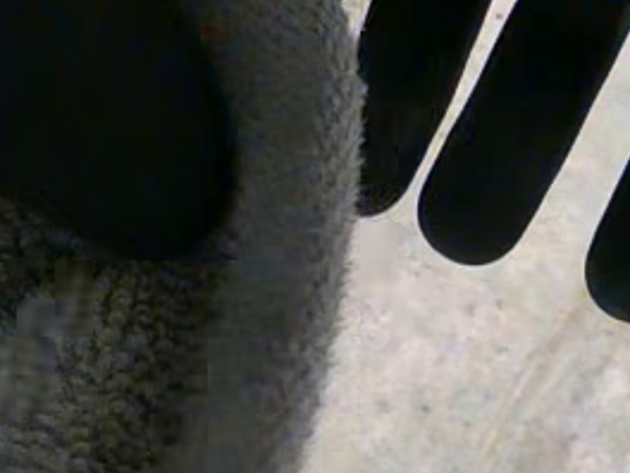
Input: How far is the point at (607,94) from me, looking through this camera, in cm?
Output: 76.4 centimeters
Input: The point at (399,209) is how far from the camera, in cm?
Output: 77.5 centimeters
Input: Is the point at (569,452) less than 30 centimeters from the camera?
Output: no
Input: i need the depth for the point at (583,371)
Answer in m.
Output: 0.646 meters
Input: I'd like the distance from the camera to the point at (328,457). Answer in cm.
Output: 68.0 centimeters
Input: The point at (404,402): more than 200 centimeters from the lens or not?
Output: no
